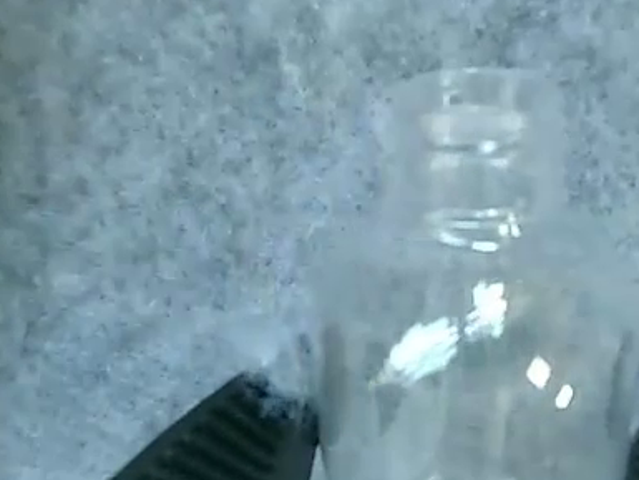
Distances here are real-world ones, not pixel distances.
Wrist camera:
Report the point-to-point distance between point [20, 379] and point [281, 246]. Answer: around 64 mm
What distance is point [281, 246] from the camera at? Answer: around 138 mm
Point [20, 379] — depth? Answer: around 159 mm
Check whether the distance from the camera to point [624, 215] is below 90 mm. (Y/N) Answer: N
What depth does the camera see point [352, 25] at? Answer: around 120 mm
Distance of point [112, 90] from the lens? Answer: around 131 mm
